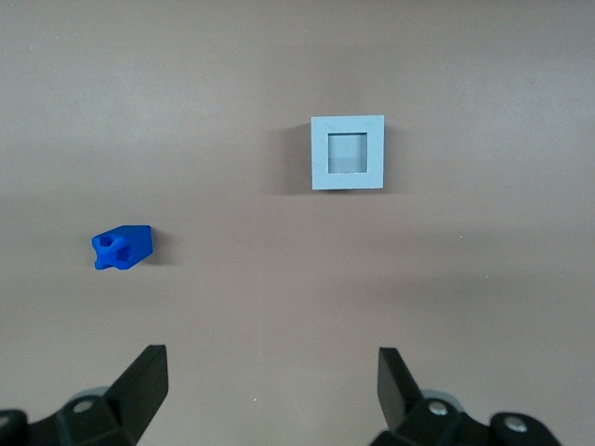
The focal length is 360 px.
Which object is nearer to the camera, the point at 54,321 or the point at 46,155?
the point at 46,155

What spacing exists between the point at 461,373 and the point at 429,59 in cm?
50.2

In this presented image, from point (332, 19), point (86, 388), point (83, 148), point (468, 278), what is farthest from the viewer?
point (86, 388)

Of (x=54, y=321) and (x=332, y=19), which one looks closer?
(x=332, y=19)

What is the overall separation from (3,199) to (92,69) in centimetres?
24.4

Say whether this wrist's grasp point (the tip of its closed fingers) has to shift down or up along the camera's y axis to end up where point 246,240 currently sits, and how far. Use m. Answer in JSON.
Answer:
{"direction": "up", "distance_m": 0.028}

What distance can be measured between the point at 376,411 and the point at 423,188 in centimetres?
38.7

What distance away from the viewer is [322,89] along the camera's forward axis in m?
0.51

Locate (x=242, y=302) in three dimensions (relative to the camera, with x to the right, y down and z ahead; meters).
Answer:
(-0.095, 0.126, 0.573)

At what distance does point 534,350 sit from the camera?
589mm

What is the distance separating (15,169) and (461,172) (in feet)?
2.20

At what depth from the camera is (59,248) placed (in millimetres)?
557

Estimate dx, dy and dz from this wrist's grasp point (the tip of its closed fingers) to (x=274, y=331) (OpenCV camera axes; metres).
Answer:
(-0.034, 0.122, 0.428)

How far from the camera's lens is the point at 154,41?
19.70 inches

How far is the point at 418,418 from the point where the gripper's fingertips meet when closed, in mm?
70

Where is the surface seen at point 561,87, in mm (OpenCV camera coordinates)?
(374, -196, 512)

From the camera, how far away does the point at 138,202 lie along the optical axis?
0.54m

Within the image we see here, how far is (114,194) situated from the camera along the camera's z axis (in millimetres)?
541

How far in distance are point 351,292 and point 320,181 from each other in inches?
8.11

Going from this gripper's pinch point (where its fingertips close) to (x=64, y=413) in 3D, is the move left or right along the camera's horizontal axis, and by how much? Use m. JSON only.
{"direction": "left", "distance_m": 0.051}

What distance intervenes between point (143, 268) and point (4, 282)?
0.23 metres

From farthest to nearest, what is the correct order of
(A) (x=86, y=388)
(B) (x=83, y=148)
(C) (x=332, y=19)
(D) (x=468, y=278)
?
1. (A) (x=86, y=388)
2. (D) (x=468, y=278)
3. (B) (x=83, y=148)
4. (C) (x=332, y=19)

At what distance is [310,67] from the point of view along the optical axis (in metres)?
0.51

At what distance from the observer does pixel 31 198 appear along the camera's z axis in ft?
1.78

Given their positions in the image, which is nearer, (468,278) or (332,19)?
(332,19)

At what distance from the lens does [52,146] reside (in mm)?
527

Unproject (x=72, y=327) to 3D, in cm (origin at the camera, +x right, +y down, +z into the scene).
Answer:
(-37.6, 17.1, 58.1)
